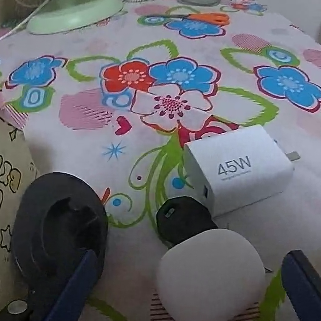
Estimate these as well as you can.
Operator: Where along the depth axis is the black plug at 184,220, counting from the camera?
Robot: 158 millimeters.
Operator: Need the farther of the point at 62,46 and the point at 149,258 from the camera.
Robot: The point at 62,46.
Operator: Of the two, the point at 108,121 and the point at 12,57, which one is farther back?
Robot: The point at 12,57.
Operator: depth check: the point at 87,21 beyond the point at 256,78?
Robot: Yes.
Operator: From the black plug at 184,220, how far is the point at 149,258?
Robot: 30 millimeters.
Operator: Straight-line distance, the point at 12,57 to the point at 69,226?
Robot: 320 millimeters.
